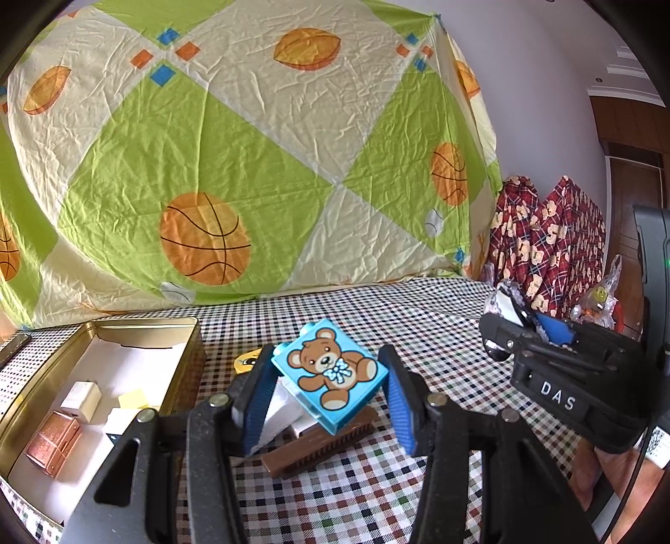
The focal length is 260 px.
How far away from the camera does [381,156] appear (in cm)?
45.7

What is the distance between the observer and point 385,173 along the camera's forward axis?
18.52 inches

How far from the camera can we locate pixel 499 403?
0.667ft

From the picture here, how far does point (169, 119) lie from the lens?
0.29 metres

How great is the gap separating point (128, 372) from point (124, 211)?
0.25m

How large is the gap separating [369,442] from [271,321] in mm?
256

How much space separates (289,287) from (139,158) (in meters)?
0.36

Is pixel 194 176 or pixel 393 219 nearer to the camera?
pixel 194 176

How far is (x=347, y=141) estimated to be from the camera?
42.2 centimetres

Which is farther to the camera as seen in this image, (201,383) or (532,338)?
(201,383)

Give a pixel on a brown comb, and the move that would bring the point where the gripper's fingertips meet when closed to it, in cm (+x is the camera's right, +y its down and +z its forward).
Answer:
(323, 450), offset (-0.3, 8.8, 3.2)

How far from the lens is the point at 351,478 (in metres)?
0.15

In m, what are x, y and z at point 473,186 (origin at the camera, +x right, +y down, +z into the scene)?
(0.405, -0.278, 0.588)

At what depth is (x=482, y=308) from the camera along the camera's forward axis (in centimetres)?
43.4

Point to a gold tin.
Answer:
(184, 335)

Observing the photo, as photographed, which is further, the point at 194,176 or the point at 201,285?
the point at 201,285

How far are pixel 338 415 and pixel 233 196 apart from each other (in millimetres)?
384

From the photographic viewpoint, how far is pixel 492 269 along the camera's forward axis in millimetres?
666

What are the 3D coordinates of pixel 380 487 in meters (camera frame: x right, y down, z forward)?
(0.038, 0.145, 0.139)

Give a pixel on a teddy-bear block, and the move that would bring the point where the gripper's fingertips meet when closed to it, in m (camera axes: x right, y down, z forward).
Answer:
(331, 377), offset (0.002, 0.001, -0.035)
